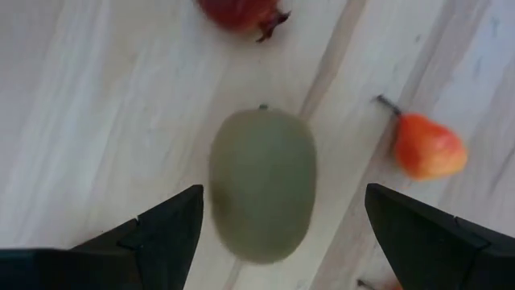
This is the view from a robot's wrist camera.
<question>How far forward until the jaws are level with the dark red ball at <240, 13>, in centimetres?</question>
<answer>2.0 centimetres.</answer>
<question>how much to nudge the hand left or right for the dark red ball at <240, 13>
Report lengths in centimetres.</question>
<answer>It's 1.8 centimetres to the left.</answer>
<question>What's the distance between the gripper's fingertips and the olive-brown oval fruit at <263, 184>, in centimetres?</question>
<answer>Estimated at 1.6 centimetres.</answer>
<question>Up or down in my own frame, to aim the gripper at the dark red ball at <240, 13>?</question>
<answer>Move up.</answer>
